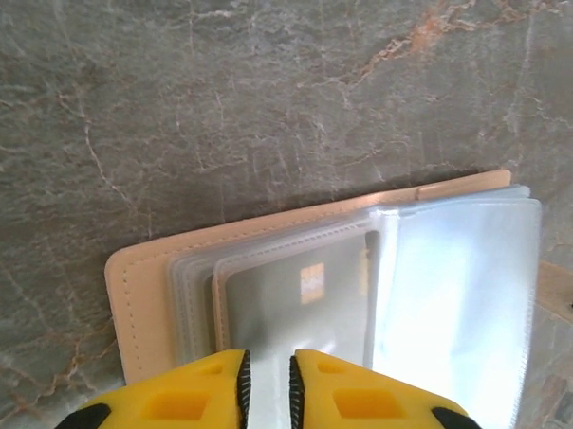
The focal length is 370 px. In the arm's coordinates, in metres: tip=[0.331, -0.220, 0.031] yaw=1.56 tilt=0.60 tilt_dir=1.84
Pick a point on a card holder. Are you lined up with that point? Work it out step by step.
Card holder: at (147, 294)
Going straight down, the gripper lands at: (256, 353)
Offset right in the image: about -0.024 m
Offset up in the image: about 0.020 m
Image right, in the arm's axes = (cos(yaw), sin(yaw)) = (cos(1.56), sin(1.56)) = (0.011, 1.000)
Image up, in the arm's axes = (-sin(yaw), cos(yaw)) = (-1.000, 0.011)
Move = offset right * image right + offset up * image up = -0.024 * (0.011, 1.000) + 0.020 * (-1.000, 0.011) = (-0.020, -0.024) m
Target = tip + move = (0.331, -0.220) + (-0.020, -0.024) = (0.311, -0.244) m
Distance to move = sqrt((-0.020)^2 + (-0.024)^2) = 0.031 m
Lined up (within 0.02 m)? 0.031 >= 0.02, so no
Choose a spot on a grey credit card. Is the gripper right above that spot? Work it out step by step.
Grey credit card: at (288, 303)
Going straight down, the gripper lands at: (256, 353)
Offset right in the image: about 0.011 m
Offset up in the image: about 0.011 m
Image right, in the arm's axes = (cos(yaw), sin(yaw)) = (cos(1.56), sin(1.56)) = (0.011, 1.000)
Image up, in the arm's axes = (-sin(yaw), cos(yaw)) = (-1.000, 0.011)
Move = offset right * image right + offset up * image up = 0.011 * (0.011, 1.000) + 0.011 * (-1.000, 0.011) = (-0.011, 0.011) m
Target = tip + move = (0.331, -0.220) + (-0.011, 0.011) = (0.320, -0.209) m
Distance to move = sqrt((-0.011)^2 + 0.011^2) = 0.016 m
Lined up (within 0.02 m)? 0.016 < 0.02, so yes
